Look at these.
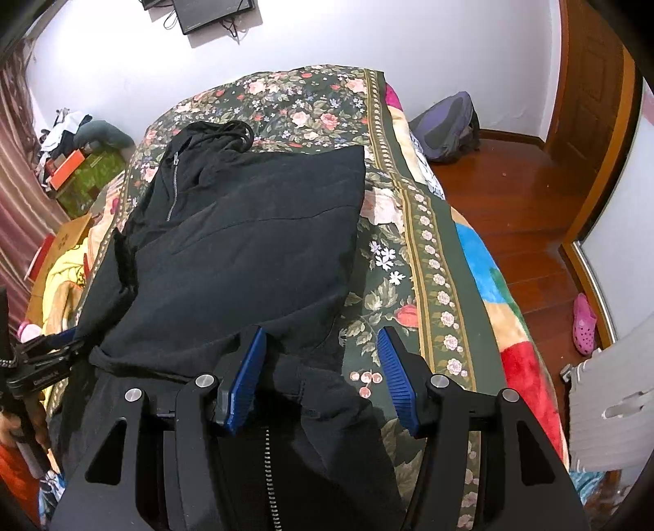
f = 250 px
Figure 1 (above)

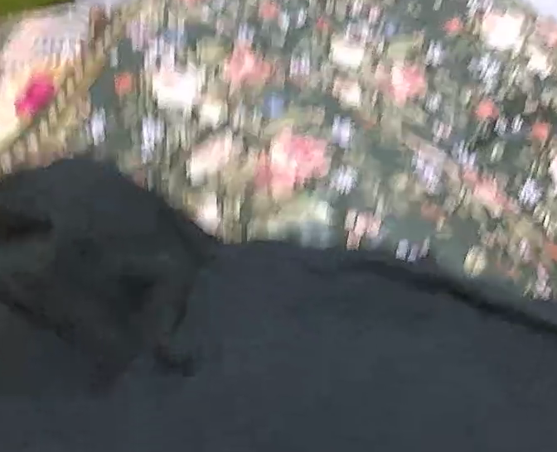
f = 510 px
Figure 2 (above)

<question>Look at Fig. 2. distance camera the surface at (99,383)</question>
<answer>Roughly 5.9 in</answer>
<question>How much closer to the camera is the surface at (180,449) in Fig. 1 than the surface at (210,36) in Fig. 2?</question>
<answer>18.8 in</answer>
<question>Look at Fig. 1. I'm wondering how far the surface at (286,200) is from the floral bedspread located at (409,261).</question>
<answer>Roughly 4.3 in</answer>
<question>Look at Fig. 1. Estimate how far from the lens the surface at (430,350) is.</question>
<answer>Roughly 5.8 in</answer>
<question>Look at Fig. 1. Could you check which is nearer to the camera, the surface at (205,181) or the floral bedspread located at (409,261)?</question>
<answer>The floral bedspread located at (409,261)</answer>
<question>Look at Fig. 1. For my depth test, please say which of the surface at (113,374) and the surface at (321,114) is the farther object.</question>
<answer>The surface at (321,114)</answer>
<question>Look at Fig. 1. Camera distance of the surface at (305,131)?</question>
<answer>Roughly 20.7 in</answer>
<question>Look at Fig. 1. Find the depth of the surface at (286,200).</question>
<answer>Roughly 7.5 in</answer>
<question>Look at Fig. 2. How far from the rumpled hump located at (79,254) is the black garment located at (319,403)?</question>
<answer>Roughly 3.7 in</answer>
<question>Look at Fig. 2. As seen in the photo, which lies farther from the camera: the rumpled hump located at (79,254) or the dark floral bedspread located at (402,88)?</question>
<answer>The dark floral bedspread</answer>
